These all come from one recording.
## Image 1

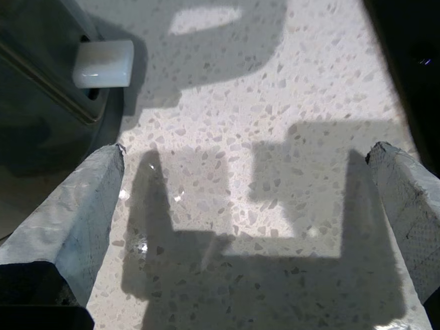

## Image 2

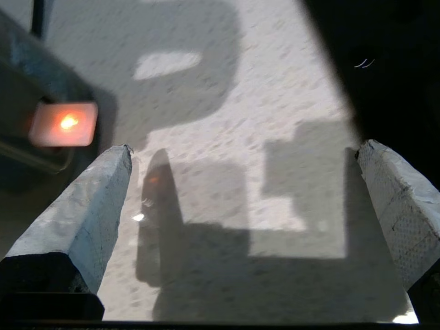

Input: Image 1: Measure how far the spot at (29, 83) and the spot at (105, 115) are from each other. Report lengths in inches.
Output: 2.0 inches
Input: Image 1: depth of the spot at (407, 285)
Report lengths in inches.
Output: 4.7 inches
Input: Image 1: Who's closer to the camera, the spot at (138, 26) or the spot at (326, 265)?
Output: the spot at (326, 265)
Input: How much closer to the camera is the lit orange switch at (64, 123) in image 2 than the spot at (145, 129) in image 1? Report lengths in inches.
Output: 1.5 inches
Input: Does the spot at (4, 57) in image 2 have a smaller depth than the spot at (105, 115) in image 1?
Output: yes
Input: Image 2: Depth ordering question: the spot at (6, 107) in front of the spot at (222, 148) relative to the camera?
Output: yes
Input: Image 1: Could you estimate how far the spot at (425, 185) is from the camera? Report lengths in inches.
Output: 3.7 inches
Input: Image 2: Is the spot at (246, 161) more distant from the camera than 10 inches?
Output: no
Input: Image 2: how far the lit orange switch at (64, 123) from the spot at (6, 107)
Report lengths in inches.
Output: 0.8 inches
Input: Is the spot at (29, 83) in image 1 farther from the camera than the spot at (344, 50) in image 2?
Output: no
